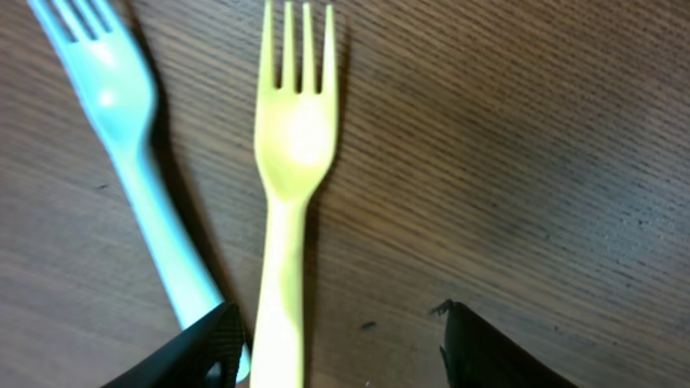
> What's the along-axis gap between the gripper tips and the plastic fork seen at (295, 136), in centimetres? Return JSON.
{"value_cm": 3.6}
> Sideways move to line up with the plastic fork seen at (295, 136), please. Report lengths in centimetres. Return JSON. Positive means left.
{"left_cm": 1.5}
